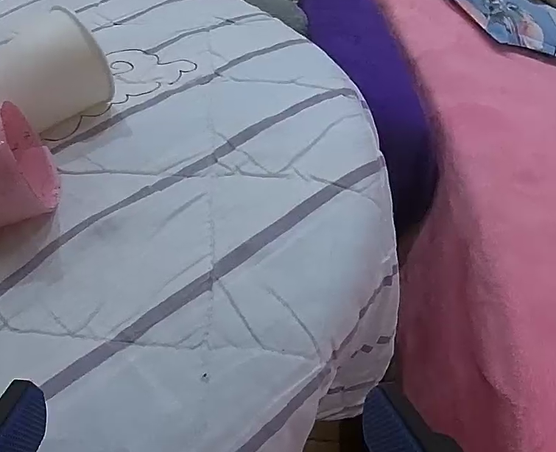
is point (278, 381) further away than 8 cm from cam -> Yes.
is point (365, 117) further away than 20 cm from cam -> Yes.
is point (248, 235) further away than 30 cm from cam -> No.
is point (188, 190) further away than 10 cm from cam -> Yes.
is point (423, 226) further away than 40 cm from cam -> Yes.
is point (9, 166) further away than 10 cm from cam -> Yes.
